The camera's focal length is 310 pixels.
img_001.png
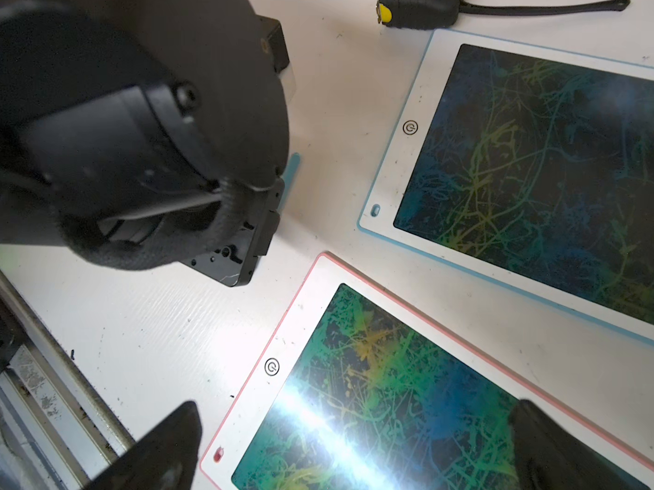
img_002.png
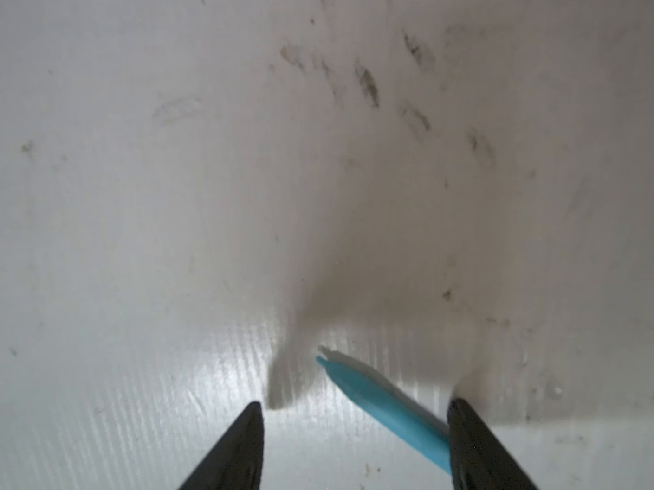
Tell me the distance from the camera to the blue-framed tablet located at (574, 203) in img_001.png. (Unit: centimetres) 22 centimetres, roughly.
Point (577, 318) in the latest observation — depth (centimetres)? Point (577, 318) in the latest observation sits about 8 centimetres away.
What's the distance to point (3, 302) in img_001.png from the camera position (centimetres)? I'd estimate 34 centimetres.
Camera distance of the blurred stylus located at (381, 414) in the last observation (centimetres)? About 9 centimetres.
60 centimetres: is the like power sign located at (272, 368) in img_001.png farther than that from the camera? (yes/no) no
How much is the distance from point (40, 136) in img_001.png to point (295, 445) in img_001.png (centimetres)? I get 23 centimetres.
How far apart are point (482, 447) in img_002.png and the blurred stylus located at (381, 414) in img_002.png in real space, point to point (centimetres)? Roughly 3 centimetres in a straight line.
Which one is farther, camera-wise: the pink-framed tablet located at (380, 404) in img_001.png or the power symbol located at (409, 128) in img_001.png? The farther one is the power symbol.
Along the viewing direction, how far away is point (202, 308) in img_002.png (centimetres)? Looks like 9 centimetres.
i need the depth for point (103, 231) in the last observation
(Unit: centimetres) The camera is 9 centimetres from point (103, 231) in the last observation.
